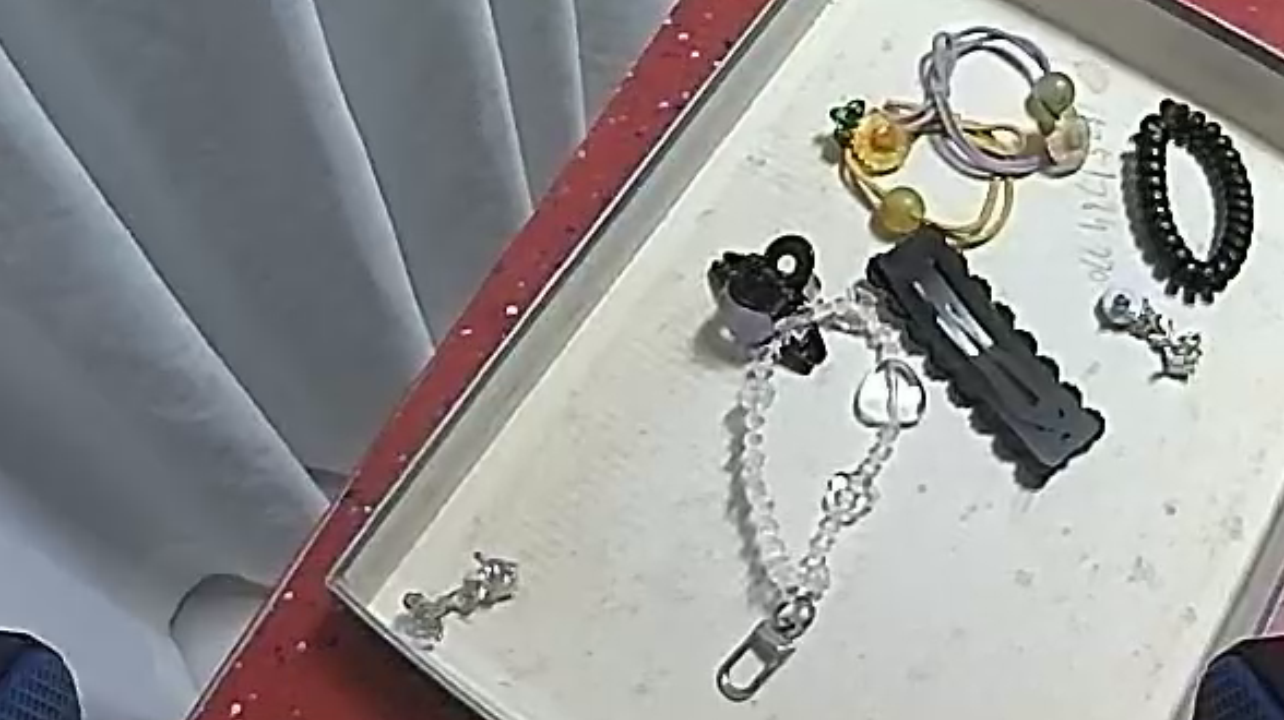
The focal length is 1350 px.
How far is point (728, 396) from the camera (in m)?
0.378
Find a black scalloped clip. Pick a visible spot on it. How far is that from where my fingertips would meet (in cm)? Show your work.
Where the fingertips would meet: at (629, 604), depth ~ 13.1 cm
Black scalloped clip: at (953, 317), depth ~ 37.8 cm
Forward = object depth - fingertip depth = 37.8 - 13.1 = 24.7 cm
Right of the fingertips ~ 9.2 cm
Down from the fingertips ~ -1.7 cm
Straight-line distance = sqrt(forward**2 + right**2 + down**2) = sqrt(24.7**2 + 9.2**2 + (-1.7)**2) = 26.4 cm
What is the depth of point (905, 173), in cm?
40.8
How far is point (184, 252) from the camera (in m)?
0.615
